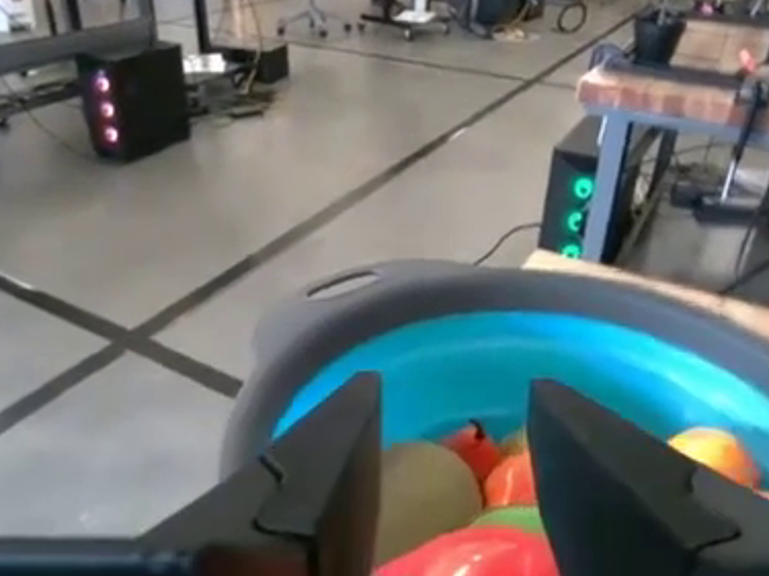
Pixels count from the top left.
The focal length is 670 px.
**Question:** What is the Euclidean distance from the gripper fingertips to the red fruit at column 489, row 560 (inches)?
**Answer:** 2.7 in

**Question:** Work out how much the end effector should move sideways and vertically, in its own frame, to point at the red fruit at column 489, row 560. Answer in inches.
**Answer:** right: 0.5 in; down: 2.3 in

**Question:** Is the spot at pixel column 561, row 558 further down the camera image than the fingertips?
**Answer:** yes

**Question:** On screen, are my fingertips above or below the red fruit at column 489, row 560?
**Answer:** above

